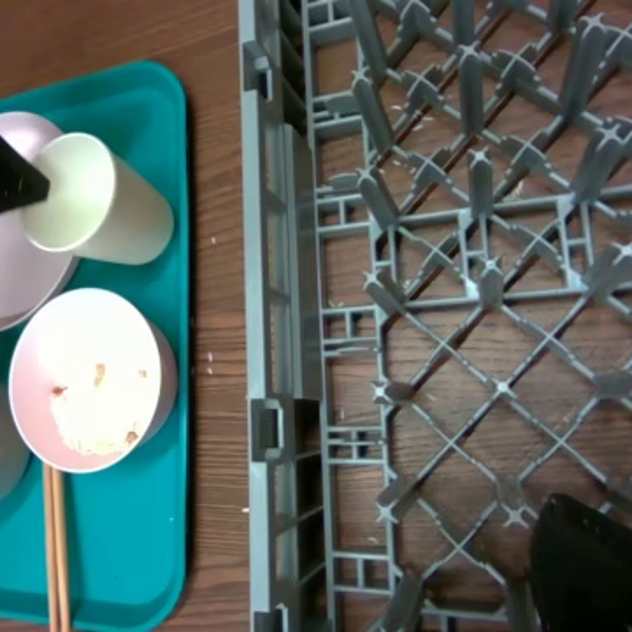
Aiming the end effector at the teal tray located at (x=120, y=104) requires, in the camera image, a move up.
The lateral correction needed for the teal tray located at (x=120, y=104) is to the left.
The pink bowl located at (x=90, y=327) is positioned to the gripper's left.
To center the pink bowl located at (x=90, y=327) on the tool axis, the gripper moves 12.0 cm left and 10.3 cm down.
